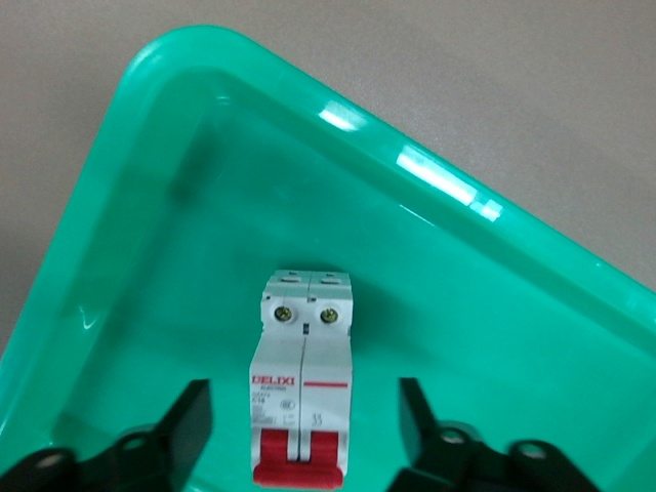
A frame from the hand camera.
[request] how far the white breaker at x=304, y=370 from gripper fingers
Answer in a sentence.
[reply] The gap from the gripper tips to the white breaker at x=304, y=370 is around 1.4 in.
